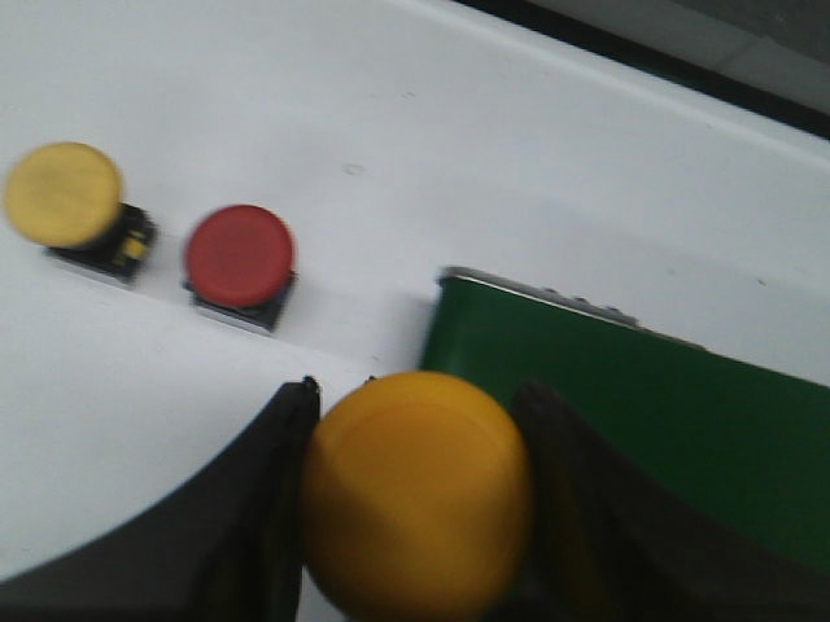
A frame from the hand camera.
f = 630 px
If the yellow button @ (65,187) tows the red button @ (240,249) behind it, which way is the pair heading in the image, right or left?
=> Left
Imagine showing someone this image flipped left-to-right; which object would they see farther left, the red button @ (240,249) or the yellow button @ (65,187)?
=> The red button
